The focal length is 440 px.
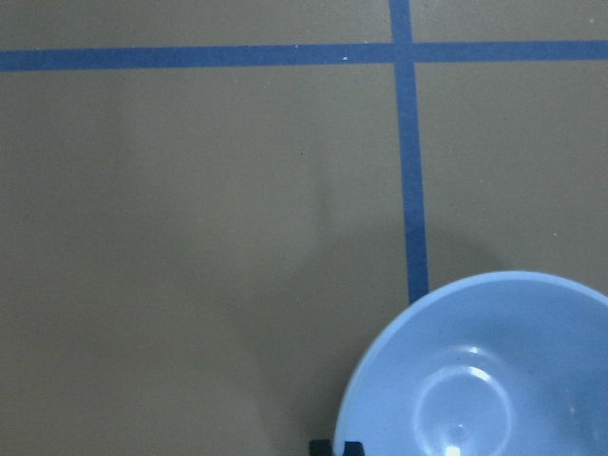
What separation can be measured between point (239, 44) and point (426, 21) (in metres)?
0.090

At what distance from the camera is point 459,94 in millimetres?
211

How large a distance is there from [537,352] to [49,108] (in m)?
0.243

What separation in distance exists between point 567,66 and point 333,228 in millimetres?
141

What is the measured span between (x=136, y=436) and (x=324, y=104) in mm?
173

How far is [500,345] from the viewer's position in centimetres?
19.4

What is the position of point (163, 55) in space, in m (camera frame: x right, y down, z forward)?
(-0.065, -0.081, 0.204)

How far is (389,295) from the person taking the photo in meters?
0.205

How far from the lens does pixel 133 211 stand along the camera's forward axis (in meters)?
0.200

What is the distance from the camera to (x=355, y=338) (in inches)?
8.04

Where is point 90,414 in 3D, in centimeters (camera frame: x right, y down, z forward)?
(-9.5, 8.2, 19.6)

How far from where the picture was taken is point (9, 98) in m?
0.201

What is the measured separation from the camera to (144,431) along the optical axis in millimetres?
196

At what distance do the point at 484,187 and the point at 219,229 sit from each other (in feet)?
0.411

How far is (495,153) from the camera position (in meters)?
0.210

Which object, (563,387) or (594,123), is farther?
(594,123)

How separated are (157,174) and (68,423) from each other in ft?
0.386

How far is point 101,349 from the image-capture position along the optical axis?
197 millimetres

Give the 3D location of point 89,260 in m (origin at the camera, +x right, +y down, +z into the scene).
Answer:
(-0.097, 0.014, 0.199)
